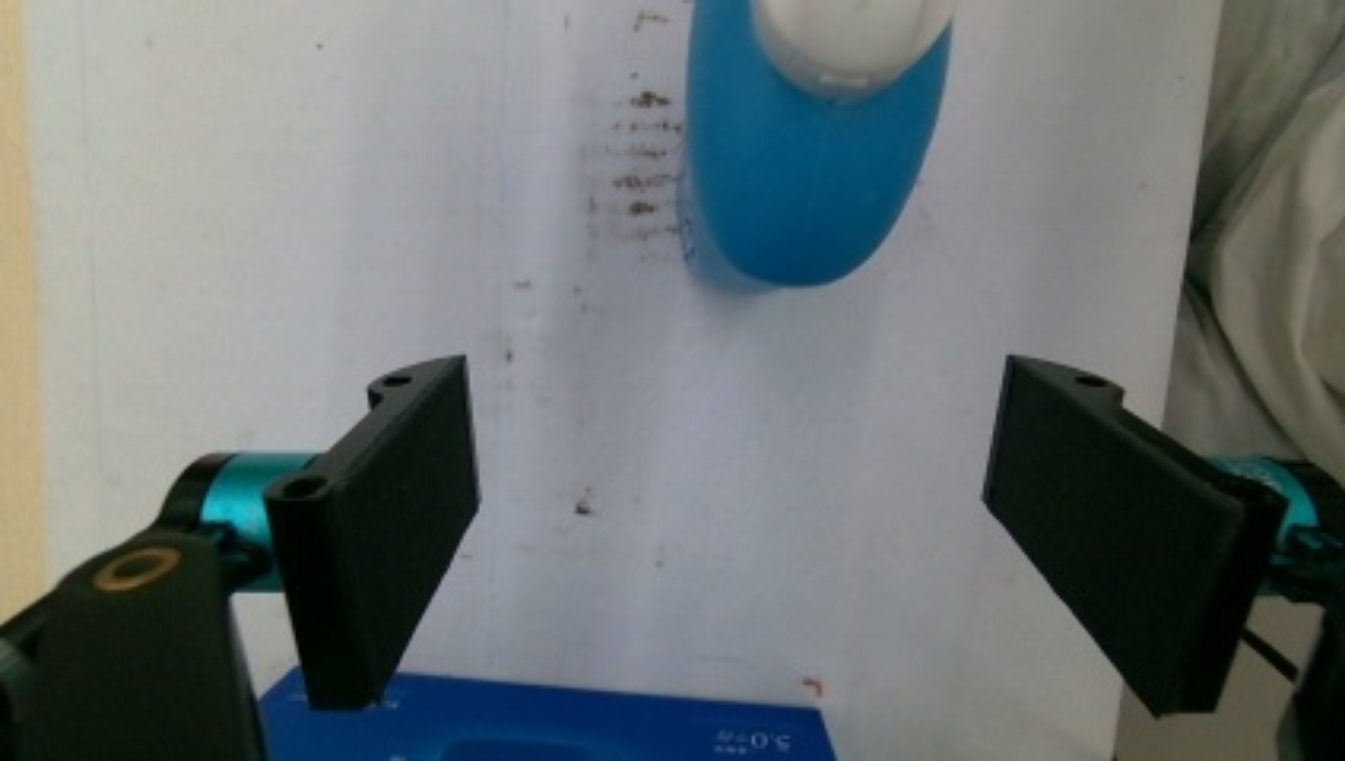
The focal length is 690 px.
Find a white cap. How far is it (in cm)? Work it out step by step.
Location: (842, 45)
Edges: (766, 49), (927, 49)
Size in pixels = 927 - 766 = 161 px
Real size: about 2.6 cm
Depth = focal length * real size / size in pixels = 690 * 2.6 / 161 = 11.1 cm
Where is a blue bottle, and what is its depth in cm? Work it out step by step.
Location: (810, 134)
Edges: (686, 145), (924, 145)
Size in pixels = 924 - 686 = 238 px
Real size: about 4.8 cm
Depth = focal length * real size / size in pixels = 690 * 4.8 / 238 = 13.9 cm
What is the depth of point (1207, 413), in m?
0.416
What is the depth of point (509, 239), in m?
0.298
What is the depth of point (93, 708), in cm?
4.9
